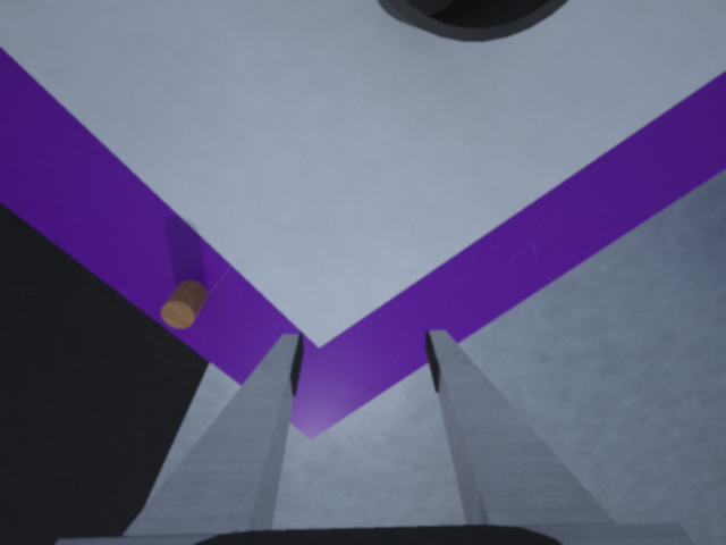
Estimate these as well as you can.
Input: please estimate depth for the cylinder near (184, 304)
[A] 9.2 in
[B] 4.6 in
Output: [A] 9.2 in
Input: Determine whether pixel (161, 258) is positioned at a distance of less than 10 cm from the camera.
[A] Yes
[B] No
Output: [B] No
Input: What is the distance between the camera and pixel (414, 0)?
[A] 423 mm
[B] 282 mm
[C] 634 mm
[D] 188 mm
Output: [D] 188 mm
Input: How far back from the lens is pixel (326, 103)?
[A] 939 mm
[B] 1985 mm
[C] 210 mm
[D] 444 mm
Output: [C] 210 mm
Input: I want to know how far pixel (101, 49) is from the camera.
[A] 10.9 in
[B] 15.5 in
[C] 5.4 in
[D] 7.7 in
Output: [D] 7.7 in
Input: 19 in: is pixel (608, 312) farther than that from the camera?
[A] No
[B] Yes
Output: [B] Yes
